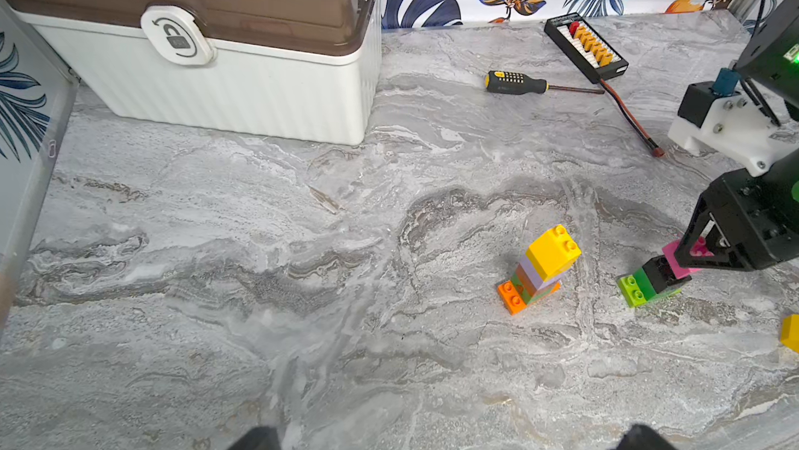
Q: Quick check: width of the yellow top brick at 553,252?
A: 4.0 cm.
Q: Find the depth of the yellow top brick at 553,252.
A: 32.3 cm.
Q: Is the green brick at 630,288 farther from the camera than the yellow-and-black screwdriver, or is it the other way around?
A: The yellow-and-black screwdriver.
